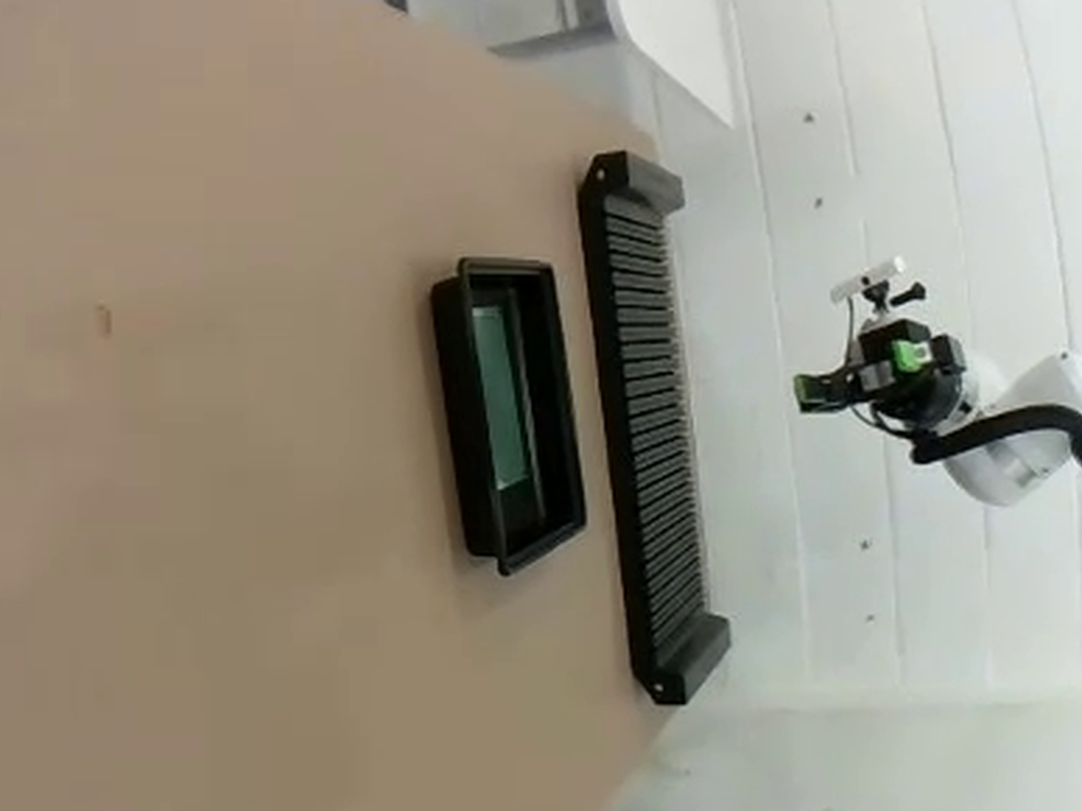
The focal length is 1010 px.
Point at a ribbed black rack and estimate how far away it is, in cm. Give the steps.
Location: (627, 191)
Opposite edges: (626, 155), (683, 703)
Size in pixels = √((683 - 626)² + (703 - 155)²) = 551 px
True size ≈ 46.6 cm
Distance from the camera = focal length · true size / size in pixels = 1010 · 46.6 / 551 = 85.4 cm
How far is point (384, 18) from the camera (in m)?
0.53
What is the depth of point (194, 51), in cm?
38.7
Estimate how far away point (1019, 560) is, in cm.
185.4
